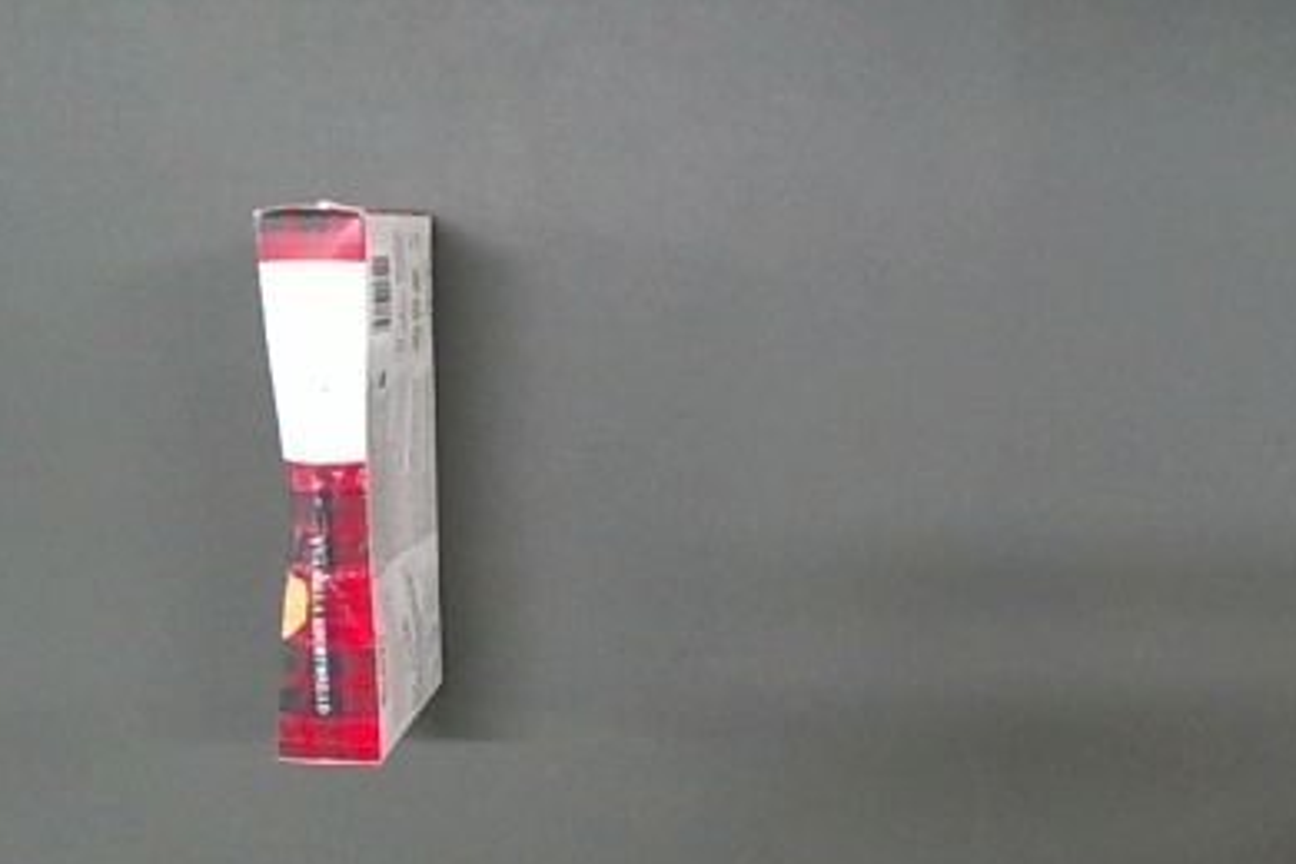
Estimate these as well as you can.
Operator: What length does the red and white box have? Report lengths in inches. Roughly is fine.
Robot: 8
